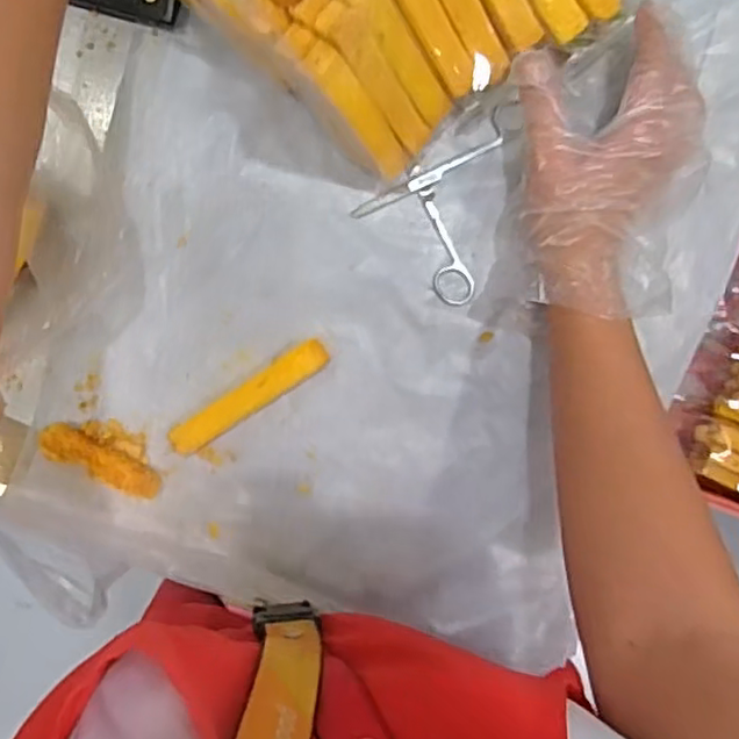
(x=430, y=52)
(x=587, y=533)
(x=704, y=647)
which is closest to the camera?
(x=704, y=647)

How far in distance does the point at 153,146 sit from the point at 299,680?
37.7cm

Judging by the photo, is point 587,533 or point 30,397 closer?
point 587,533

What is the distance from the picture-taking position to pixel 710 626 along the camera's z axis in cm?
36.1

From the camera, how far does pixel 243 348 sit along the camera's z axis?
50.7 cm

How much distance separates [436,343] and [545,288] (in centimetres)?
9.1

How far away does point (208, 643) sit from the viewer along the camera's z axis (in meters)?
0.280

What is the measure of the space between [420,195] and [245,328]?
0.499 feet

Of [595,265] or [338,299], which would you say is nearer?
[595,265]

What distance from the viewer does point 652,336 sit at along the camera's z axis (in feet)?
1.688

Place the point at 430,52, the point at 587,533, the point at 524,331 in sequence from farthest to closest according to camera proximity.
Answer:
the point at 524,331 → the point at 430,52 → the point at 587,533

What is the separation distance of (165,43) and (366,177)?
18.1cm

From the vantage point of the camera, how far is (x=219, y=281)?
0.504m

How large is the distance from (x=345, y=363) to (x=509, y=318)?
0.113 m

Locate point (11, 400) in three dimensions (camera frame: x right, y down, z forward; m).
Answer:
(-0.270, 0.023, 0.510)

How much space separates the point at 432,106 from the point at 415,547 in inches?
11.39

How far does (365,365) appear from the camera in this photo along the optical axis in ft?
1.664

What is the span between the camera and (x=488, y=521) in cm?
49.8

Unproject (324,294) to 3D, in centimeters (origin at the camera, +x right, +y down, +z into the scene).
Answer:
(-3.4, -5.4, 50.4)

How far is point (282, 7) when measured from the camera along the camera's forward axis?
0.379m

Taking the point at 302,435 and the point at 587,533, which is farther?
the point at 302,435

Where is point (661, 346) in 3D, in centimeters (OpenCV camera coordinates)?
(18.8, -1.8, 51.6)

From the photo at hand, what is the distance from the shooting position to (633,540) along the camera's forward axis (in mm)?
390
